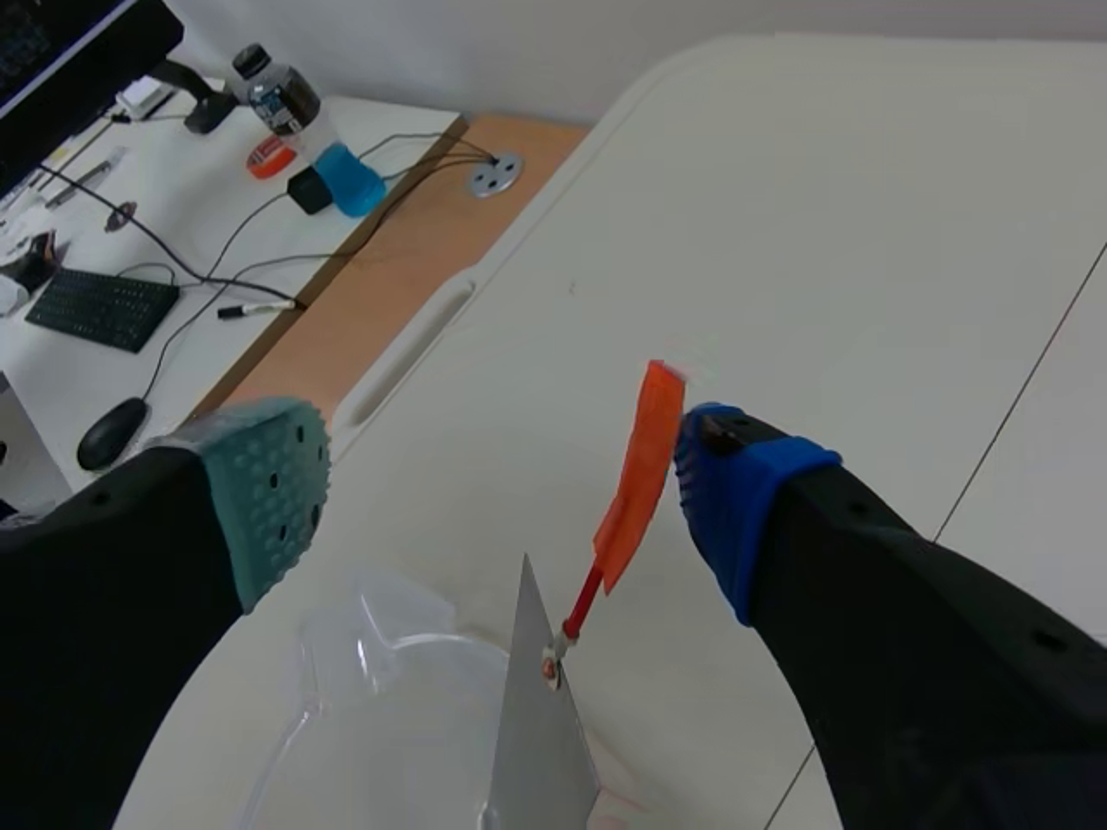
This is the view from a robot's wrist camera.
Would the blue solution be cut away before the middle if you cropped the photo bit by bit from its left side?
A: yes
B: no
A: yes
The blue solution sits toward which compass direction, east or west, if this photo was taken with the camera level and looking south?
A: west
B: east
B: east
